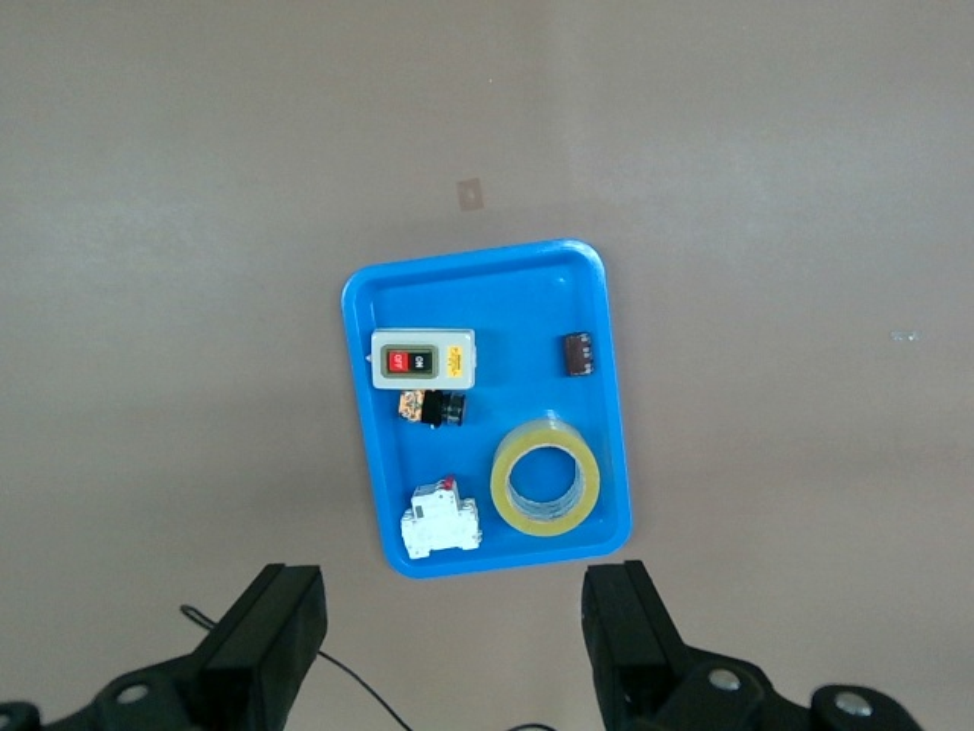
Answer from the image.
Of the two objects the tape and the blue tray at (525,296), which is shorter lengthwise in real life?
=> the tape
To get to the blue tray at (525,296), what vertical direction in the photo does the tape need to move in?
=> up
